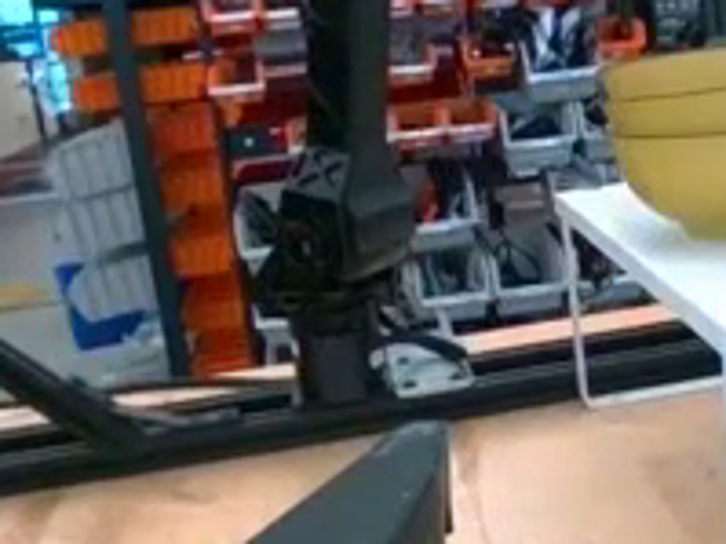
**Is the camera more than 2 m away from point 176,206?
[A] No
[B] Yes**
[B] Yes

